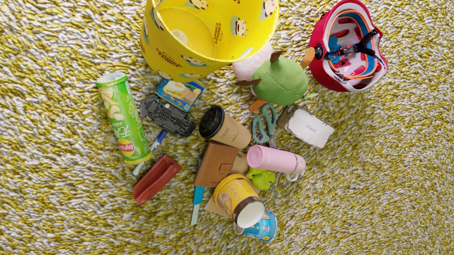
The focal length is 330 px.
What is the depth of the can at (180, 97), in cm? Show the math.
Edge pixels: (162, 78), (196, 99)
Real span across the view ≈ 10.1 cm
Span in pixels = √((196 - 162)² + (99 - 78)²) = 40 px
Distance = focal length × real span / span in pixels = 330 × 10.1 / 40 = 83.3 cm
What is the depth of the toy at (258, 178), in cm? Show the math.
Edge pixels: (246, 176), (275, 176)
Real span across the view ≈ 8.8 cm
Span in pixels = 275 - 246 = 29 px
Distance = focal length × real span / span in pixels = 330 × 8.8 / 29 = 100.1 cm
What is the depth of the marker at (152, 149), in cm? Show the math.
Edge pixels: (165, 131), (133, 175)
Real span across the view ≈ 14.5 cm
Span in pixels = √((165 - 133)² + (175 - 131)²) = 54 px
Distance = focal length × real span / span in pixels = 330 × 14.5 / 54 = 88.6 cm
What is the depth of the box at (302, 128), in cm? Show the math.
Edge pixels: (282, 111), (327, 141)
Real span across the view ≈ 16.2 cm
Span in pixels = √((327 - 282)² + (141 - 111)²) = 54 px
Distance = focal length × real span / span in pixels = 330 × 16.2 / 54 = 99.0 cm
